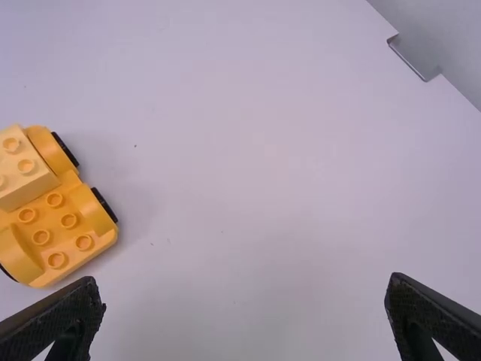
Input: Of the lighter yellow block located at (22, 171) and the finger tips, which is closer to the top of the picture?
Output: The lighter yellow block located at (22, 171).
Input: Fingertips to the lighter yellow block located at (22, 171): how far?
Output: 139 mm.
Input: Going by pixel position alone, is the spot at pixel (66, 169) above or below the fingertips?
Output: Above.
